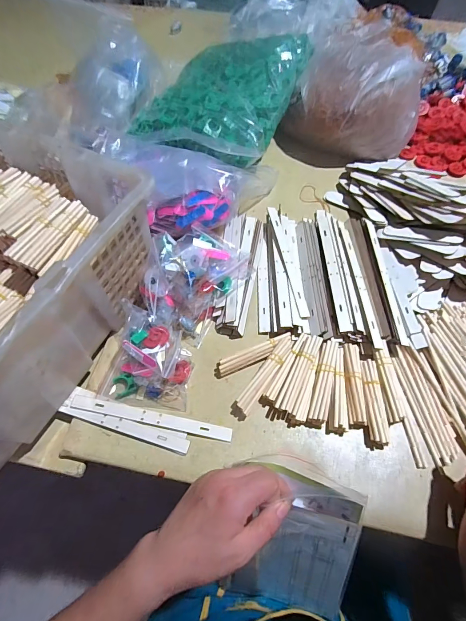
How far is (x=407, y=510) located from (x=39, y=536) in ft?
3.414

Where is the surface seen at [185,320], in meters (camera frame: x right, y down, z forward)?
(-0.064, 0.014, 0.444)

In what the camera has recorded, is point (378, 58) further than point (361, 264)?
Yes

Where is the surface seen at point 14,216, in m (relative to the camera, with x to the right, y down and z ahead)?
(-0.264, -0.112, 0.406)

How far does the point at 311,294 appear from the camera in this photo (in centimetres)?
46.3

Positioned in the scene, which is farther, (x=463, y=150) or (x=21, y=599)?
(x=21, y=599)

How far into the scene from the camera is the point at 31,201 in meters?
0.420

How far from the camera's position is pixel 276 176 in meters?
0.595

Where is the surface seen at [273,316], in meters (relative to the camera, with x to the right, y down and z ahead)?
(0.057, 0.010, 0.456)

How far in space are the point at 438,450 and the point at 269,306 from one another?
269 mm

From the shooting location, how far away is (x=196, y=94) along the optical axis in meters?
0.563

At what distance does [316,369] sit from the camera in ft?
1.334

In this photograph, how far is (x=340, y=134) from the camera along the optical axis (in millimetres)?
583

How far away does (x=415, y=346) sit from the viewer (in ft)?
1.374

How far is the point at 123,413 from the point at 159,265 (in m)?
0.194

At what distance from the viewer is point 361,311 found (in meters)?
0.438

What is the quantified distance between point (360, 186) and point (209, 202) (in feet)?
0.875

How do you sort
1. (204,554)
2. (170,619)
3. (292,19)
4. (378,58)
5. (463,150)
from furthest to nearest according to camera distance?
(292,19) → (463,150) → (378,58) → (170,619) → (204,554)

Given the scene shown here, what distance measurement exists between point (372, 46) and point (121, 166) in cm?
48.6

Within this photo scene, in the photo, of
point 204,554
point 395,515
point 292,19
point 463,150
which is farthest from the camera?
point 292,19

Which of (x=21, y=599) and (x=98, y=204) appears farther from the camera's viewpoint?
(x=21, y=599)

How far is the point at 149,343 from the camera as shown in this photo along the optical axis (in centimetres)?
40.7

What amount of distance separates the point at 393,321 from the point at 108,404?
376mm
